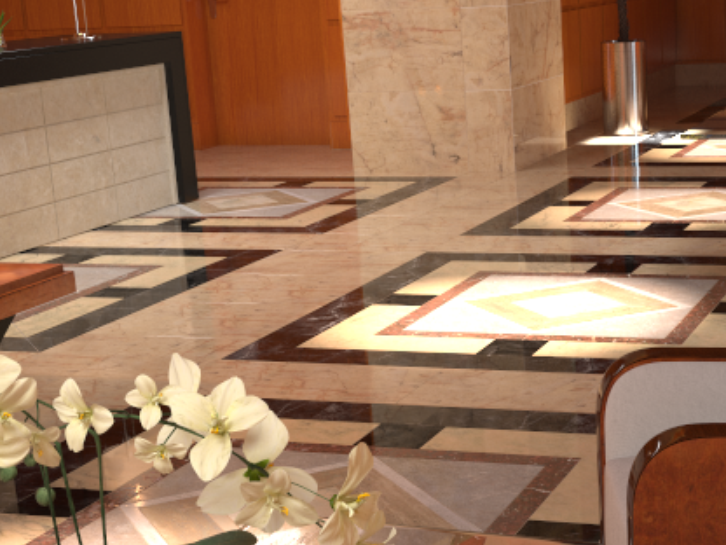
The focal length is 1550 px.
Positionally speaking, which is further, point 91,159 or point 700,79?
point 700,79

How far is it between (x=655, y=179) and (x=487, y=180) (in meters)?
1.21

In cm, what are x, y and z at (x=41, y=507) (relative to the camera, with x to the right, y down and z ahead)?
(-96, 71, 478)

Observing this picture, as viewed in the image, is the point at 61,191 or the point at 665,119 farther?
the point at 665,119

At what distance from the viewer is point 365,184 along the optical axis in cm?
1125

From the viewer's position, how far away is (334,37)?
13220 millimetres

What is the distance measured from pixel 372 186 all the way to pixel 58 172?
7.91 ft

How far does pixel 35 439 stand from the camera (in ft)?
6.66

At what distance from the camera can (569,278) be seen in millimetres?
7530

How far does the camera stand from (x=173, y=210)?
10.6 meters

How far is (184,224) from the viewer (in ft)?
32.7

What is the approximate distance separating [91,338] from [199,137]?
281 inches

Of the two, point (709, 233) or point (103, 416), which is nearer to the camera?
point (103, 416)

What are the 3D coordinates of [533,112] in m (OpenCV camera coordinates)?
(1.30, -1.21, 11.78)

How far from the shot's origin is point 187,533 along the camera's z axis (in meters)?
4.45

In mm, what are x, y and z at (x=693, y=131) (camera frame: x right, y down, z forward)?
(1475, -631, 6837)

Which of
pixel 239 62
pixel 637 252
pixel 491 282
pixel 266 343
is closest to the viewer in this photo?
pixel 266 343

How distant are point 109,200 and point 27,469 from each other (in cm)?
510

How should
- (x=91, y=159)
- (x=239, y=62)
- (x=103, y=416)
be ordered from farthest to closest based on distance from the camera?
(x=239, y=62), (x=91, y=159), (x=103, y=416)

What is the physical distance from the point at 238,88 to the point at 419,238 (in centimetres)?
556

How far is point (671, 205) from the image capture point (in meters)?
9.49

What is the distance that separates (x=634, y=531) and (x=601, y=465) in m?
0.64

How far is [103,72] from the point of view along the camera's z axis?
395 inches
